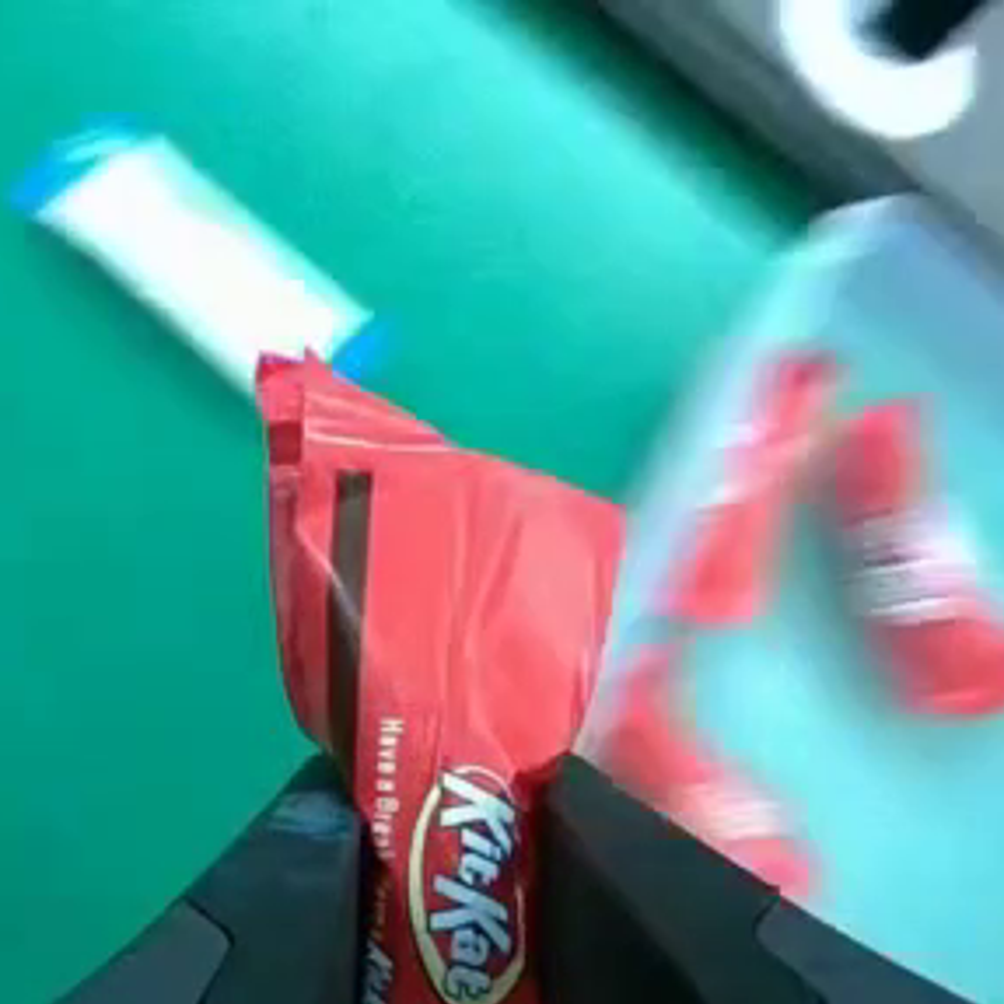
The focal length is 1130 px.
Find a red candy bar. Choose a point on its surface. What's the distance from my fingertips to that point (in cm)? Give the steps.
Where the fingertips would meet: pixel (466, 817), depth ~ 10.9 cm
Red candy bar: pixel (970, 666), depth ~ 30.6 cm
Ahead = object depth - fingertip depth = 30.6 - 10.9 = 19.7 cm
Right of the fingertips ~ 15.8 cm
Down from the fingertips ~ -0.7 cm
Straight-line distance = sqrt(ahead**2 + right**2 + down**2) = sqrt(19.7**2 + 15.8**2 + (-0.7)**2) = 25.3 cm
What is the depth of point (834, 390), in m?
0.320
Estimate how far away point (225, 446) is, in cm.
29.0
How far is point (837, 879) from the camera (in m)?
0.301
